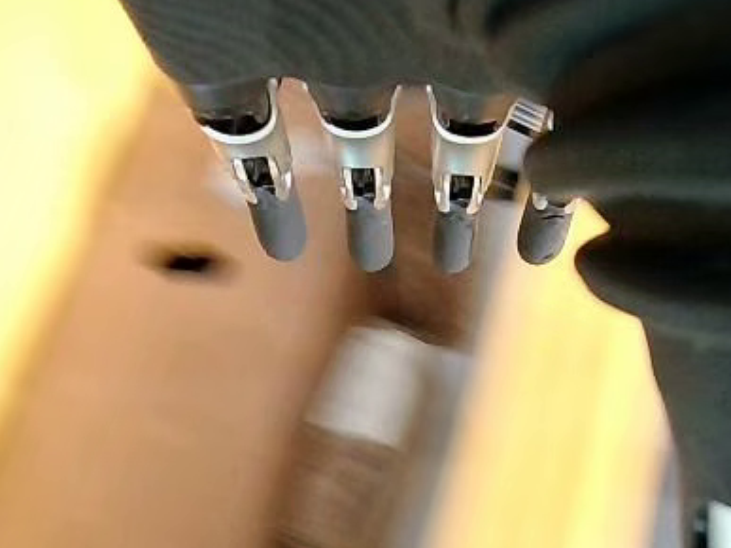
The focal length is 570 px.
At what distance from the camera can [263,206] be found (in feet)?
0.522

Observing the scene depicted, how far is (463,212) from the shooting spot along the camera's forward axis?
0.162m

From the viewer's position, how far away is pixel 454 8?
0.069 metres

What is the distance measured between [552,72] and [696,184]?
2.1cm

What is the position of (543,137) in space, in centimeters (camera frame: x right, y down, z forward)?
(2.1, -1.6, 6.8)

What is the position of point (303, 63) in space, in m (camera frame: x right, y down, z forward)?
(-0.009, -0.031, 0.092)

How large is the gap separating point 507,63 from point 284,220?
0.341 ft

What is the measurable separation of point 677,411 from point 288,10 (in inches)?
2.76

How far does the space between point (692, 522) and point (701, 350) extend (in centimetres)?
2.3

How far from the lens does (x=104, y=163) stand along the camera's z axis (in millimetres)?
577

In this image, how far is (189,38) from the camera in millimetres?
91

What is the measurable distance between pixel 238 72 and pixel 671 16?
6.6 centimetres

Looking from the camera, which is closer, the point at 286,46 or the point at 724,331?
the point at 724,331

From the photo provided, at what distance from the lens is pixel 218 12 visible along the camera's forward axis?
8.5 cm

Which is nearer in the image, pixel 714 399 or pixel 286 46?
pixel 714 399

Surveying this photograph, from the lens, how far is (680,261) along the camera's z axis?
0.054 metres

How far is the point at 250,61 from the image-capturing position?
0.094 metres

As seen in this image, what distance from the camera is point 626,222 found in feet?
0.200

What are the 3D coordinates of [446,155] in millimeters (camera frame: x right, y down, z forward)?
(20, -28, 142)

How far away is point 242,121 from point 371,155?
0.037m
